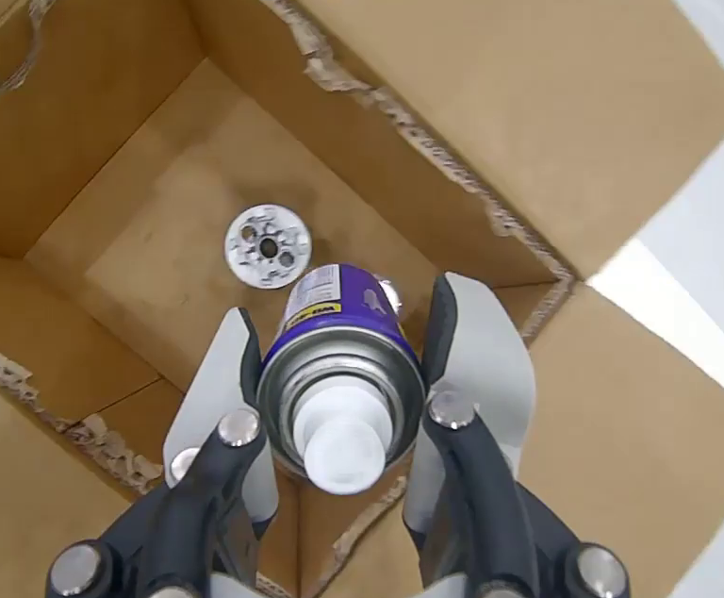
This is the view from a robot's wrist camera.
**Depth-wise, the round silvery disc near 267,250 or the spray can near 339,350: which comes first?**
The spray can.

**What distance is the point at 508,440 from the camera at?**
9.2 cm.

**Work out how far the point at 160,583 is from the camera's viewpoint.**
6.4 cm.

